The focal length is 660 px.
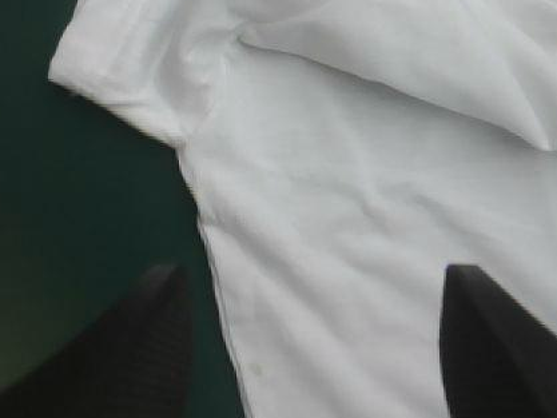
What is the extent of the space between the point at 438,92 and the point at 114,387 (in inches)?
9.73

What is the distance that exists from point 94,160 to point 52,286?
5.5 cm

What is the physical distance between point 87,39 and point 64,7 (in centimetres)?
2.6

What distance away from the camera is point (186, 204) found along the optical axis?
293 mm

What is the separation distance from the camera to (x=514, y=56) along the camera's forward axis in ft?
0.990

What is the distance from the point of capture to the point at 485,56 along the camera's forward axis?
0.299 metres

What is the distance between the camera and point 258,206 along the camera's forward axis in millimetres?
292

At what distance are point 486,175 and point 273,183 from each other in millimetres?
100

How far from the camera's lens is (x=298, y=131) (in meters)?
0.293

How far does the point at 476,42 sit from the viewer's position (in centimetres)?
29.7

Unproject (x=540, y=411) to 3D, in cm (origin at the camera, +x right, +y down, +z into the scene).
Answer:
(2.9, 2.2, 7.6)

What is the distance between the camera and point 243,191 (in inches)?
11.46

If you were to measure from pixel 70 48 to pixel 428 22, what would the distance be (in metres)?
0.157

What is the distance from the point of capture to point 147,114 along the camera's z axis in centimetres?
28.5

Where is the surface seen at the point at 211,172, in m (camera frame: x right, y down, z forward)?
(-0.029, -0.016, 0.291)

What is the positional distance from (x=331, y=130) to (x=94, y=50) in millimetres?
107

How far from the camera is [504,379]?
8.9 cm

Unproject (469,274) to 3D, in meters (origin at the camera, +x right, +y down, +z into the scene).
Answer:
(0.032, 0.011, 0.111)
